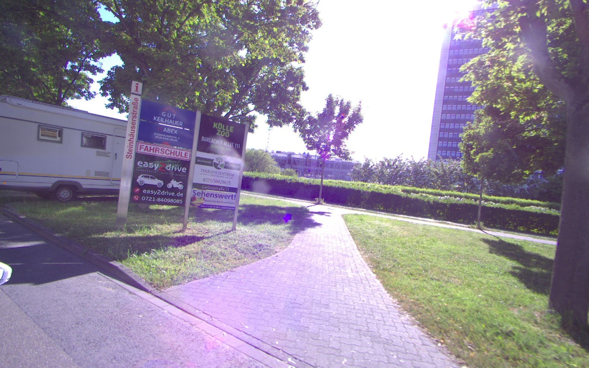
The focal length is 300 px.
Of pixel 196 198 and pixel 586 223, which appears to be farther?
pixel 196 198

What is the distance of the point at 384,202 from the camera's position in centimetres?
2351

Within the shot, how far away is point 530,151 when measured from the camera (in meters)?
9.76

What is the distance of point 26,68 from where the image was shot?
13.2 metres

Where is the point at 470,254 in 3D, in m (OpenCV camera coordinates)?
(5.28, 1.81, 9.14)

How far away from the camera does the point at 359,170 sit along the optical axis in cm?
4213

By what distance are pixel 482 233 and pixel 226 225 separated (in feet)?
44.2

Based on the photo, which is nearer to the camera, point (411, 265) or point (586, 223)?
point (586, 223)

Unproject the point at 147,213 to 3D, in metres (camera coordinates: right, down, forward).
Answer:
(-4.66, 0.66, 9.52)

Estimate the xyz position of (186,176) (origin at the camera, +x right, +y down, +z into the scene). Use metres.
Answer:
(-2.62, -0.37, 7.25)

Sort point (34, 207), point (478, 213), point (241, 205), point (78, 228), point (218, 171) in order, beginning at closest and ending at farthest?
point (78, 228) < point (218, 171) < point (34, 207) < point (241, 205) < point (478, 213)

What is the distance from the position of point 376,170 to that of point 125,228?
1592 inches

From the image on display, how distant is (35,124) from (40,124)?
462 millimetres

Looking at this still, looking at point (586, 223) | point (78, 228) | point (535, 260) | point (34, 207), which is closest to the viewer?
point (586, 223)

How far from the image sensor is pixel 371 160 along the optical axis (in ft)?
137

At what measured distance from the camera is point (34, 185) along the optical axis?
29.6ft

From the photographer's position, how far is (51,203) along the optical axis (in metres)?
9.07

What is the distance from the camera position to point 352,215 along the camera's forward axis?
1658 cm

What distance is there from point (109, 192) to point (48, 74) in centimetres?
387

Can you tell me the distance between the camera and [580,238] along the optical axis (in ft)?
12.8

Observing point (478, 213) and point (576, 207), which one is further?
point (478, 213)

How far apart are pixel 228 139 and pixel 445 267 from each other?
605 centimetres

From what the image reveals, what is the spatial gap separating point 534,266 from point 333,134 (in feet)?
49.1
